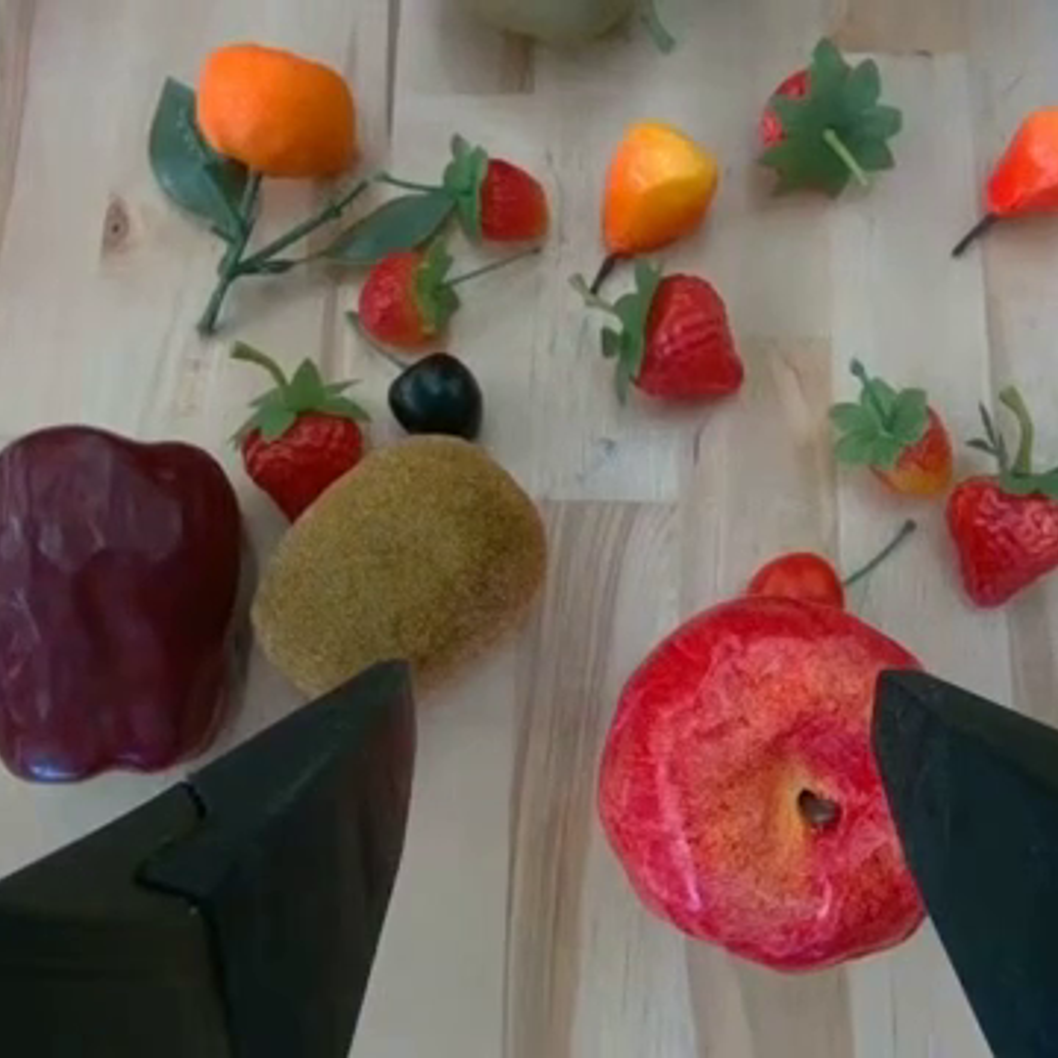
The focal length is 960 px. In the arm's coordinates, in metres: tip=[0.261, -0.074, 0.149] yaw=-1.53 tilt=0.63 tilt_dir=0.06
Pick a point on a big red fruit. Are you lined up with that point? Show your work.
Big red fruit: pixel (756, 780)
Where the gripper would land, going straight down: (619, 751)
Error right in the image ≈ 0.026 m
Error up in the image ≈ -0.007 m
Image right, in the arm's axes = (cos(yaw), sin(yaw)) = (cos(-1.53), sin(-1.53)) = (0.041, -0.999)
Image up, in the arm's axes = (-sin(yaw), cos(yaw)) = (0.999, 0.041)
Move = error right × image right + error up × image up = 0.026 × (0.041, -0.999) + (-0.007) × (0.999, 0.041) = (-0.006, -0.026) m
Goal = tip + move = (0.261, -0.074) + (-0.006, -0.026) = (0.255, -0.100) m
Length of the move = √((-0.006)² + (-0.026)²) = 0.027 m
Lined up (within 0.02 m)? 0.027 ≥ 0.02, so no
